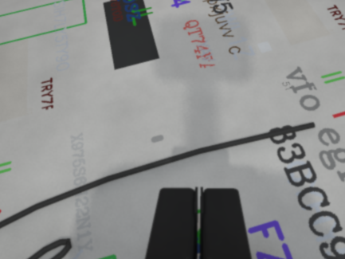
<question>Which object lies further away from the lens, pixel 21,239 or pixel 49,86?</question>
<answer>pixel 49,86</answer>
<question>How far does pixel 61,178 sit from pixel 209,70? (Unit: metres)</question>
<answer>0.109 metres</answer>
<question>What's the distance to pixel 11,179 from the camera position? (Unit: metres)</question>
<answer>0.207 metres</answer>
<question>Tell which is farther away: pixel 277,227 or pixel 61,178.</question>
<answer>pixel 61,178</answer>
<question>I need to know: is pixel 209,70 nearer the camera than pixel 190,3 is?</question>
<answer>yes</answer>
